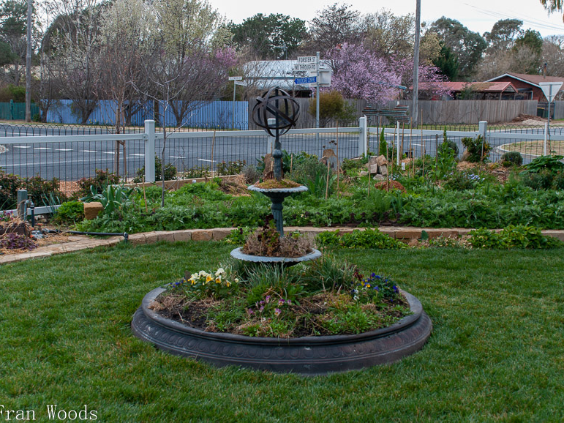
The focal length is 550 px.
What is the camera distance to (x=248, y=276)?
4.41m

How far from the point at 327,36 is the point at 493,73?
88.1 feet

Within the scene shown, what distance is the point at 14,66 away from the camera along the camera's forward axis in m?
45.8

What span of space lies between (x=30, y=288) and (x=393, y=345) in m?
3.26

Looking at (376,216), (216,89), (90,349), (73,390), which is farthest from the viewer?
(216,89)

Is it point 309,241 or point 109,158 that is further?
point 109,158

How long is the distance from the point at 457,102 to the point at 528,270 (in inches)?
1461

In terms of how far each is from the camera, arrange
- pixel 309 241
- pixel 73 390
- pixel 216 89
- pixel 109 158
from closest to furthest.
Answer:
pixel 73 390
pixel 309 241
pixel 109 158
pixel 216 89

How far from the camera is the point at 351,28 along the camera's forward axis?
45083 millimetres

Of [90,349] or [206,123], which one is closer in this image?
[90,349]

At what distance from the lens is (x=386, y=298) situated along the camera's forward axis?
431cm

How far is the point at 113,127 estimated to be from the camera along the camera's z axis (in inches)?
819

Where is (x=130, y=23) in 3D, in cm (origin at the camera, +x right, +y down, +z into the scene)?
(-748, -927, 2706)

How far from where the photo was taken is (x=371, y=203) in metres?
7.55

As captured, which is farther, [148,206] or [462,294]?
[148,206]

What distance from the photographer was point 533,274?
221 inches

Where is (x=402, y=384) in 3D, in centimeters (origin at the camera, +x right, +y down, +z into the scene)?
(73, 105, 329)

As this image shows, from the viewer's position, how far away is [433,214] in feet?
24.1

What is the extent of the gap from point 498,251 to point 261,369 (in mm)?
4117

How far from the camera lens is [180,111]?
29.6m

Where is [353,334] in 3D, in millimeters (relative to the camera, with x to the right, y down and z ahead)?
(473, 813, 3590)

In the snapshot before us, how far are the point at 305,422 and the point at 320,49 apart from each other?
1726 inches

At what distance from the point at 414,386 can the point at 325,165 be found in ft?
22.3
